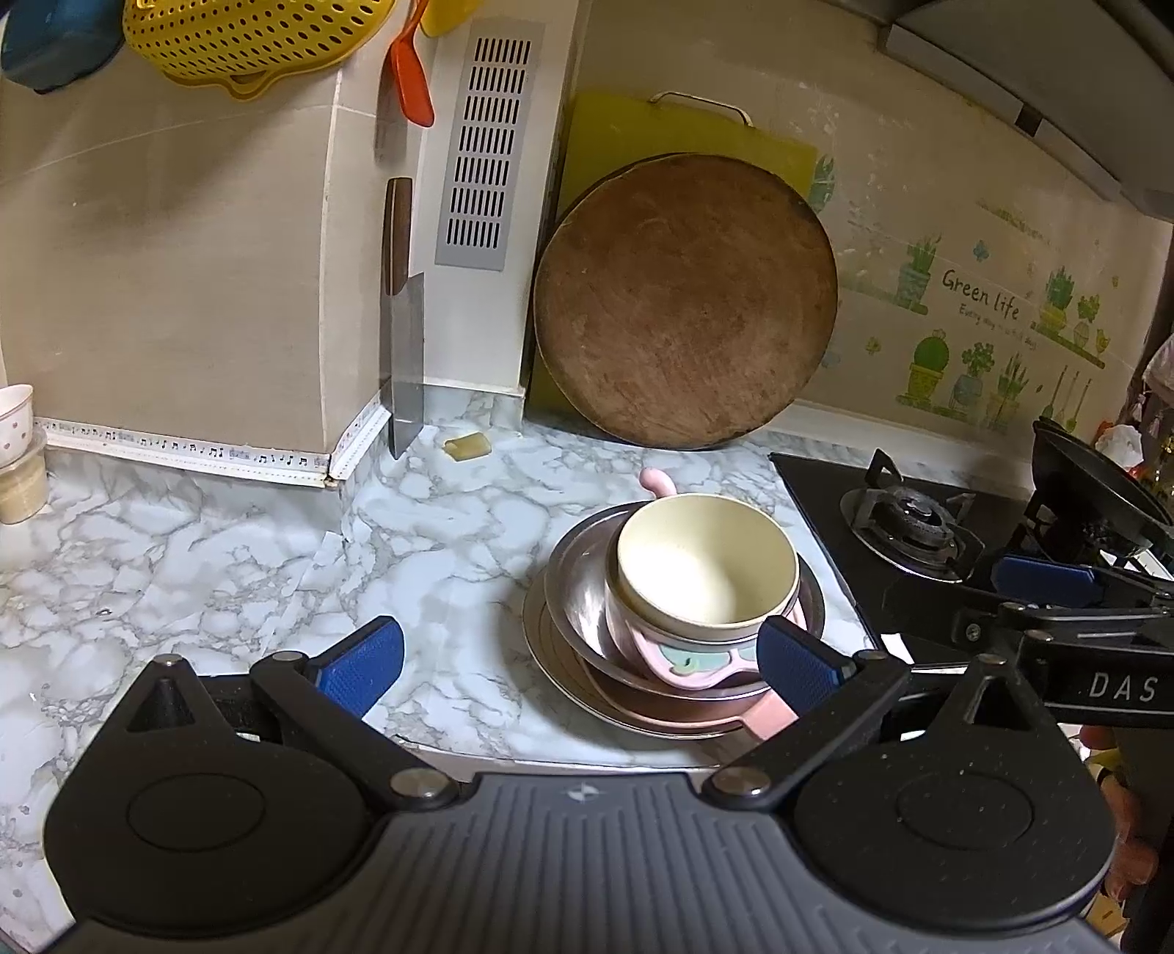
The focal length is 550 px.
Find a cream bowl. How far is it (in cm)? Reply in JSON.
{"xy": [705, 566], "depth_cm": 37.9}
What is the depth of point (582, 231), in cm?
55.7
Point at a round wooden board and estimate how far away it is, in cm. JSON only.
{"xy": [687, 301], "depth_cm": 61.4}
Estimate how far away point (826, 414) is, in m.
0.841
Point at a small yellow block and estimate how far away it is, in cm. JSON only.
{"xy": [467, 446], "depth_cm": 62.6}
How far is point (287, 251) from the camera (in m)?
0.347
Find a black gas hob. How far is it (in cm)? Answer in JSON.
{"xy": [918, 529], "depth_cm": 57.3}
